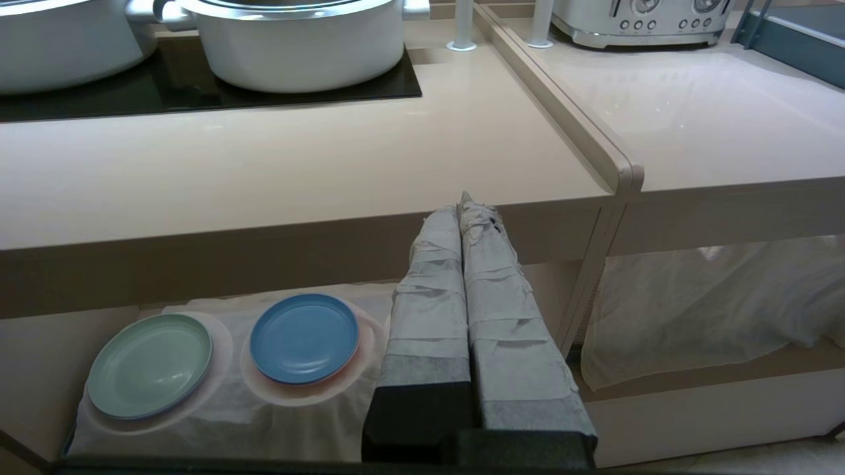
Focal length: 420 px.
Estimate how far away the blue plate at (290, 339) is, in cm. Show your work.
Actual size ≈ 19.1 cm
Edge pixels: (251, 339), (358, 339)
Size in pixels = 358 − 251 = 107 px
Distance from the camera = focal length × actual size / size in pixels = 420 × 19.1 / 107 = 75.0 cm
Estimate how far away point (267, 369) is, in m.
0.718
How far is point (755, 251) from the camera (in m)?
0.695
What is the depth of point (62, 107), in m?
0.589
